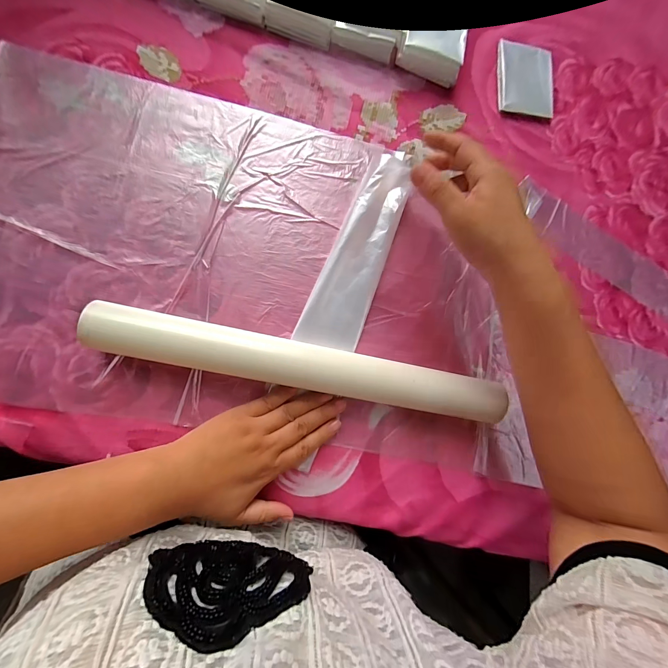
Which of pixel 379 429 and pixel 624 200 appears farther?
pixel 624 200

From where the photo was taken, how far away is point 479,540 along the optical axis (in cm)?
32.3

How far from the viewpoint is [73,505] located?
0.665 ft

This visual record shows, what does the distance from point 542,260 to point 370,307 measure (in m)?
0.146

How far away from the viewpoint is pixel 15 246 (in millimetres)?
271

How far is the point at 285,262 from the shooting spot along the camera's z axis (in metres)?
0.309

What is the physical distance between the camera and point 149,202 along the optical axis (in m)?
0.292

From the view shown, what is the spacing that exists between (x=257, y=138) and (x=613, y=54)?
433 mm

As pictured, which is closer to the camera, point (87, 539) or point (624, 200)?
point (87, 539)

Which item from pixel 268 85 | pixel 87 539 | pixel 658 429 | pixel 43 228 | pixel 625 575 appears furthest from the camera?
pixel 658 429

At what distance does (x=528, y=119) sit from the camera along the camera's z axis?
36.3cm

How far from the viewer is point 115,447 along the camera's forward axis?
276 millimetres

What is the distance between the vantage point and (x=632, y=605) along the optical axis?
17.4 cm

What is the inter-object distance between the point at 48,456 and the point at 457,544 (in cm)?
38.3

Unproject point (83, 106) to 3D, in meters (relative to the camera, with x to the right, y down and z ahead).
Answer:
(-0.222, -0.202, 0.288)

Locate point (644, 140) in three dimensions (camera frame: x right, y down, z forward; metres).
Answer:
(0.366, -0.228, 0.382)

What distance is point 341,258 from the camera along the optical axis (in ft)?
1.010

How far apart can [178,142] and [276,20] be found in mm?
155

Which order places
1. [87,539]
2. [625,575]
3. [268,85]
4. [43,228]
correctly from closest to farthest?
[625,575], [87,539], [43,228], [268,85]

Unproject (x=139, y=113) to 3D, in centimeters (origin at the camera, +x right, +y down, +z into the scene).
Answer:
(-17.7, -20.0, 29.4)

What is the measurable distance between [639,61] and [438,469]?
1.742 ft

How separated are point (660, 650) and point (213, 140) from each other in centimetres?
46.0

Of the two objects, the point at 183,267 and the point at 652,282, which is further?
the point at 652,282
